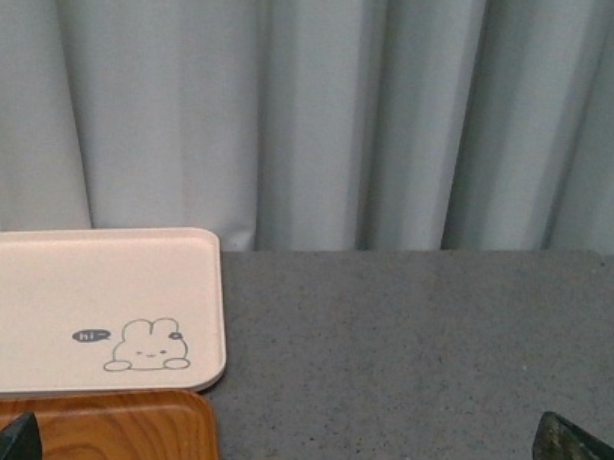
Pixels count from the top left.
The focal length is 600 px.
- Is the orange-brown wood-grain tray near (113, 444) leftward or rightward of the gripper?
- Hmm, left.
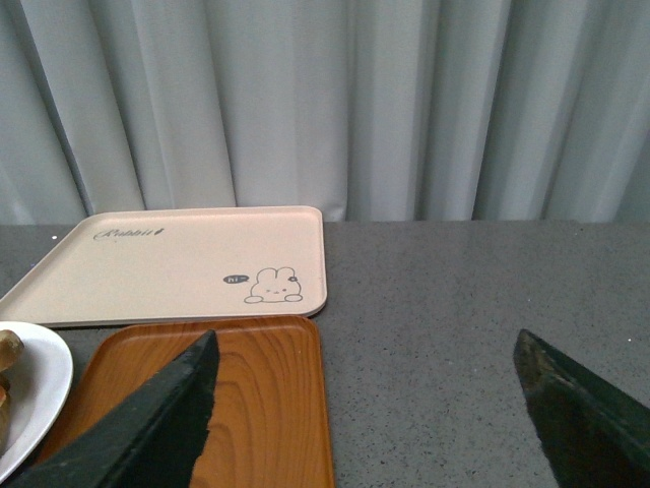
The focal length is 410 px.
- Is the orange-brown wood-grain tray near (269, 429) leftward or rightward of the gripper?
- Hmm, left.
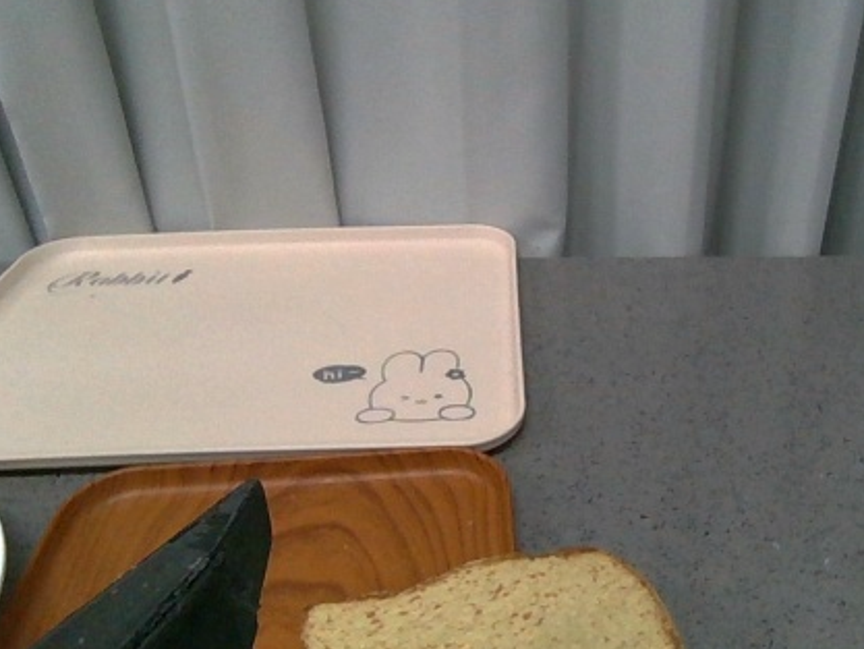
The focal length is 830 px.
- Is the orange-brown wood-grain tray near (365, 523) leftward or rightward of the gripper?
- Hmm, left.
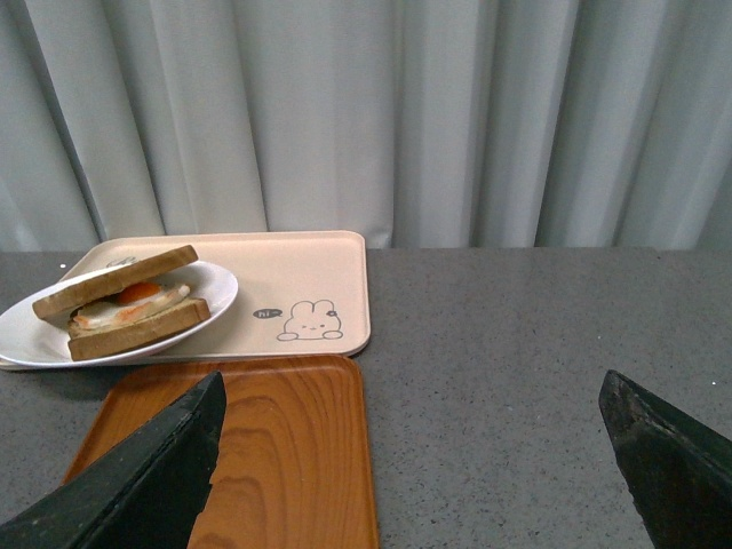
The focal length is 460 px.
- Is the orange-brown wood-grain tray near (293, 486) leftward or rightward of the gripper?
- Hmm, left.
